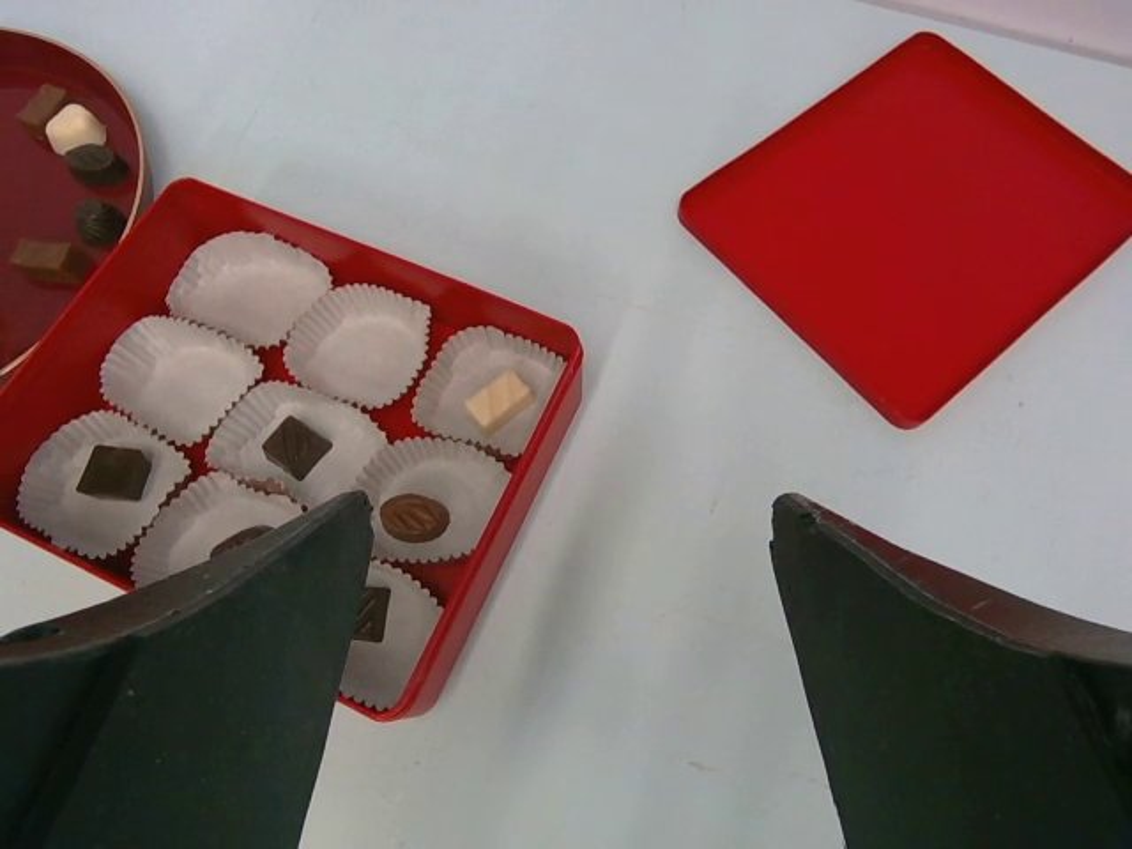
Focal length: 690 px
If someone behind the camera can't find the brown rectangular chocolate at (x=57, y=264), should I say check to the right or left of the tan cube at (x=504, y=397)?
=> left
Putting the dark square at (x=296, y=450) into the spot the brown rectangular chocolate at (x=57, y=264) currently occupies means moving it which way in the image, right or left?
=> left
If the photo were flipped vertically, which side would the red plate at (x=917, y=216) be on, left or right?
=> right
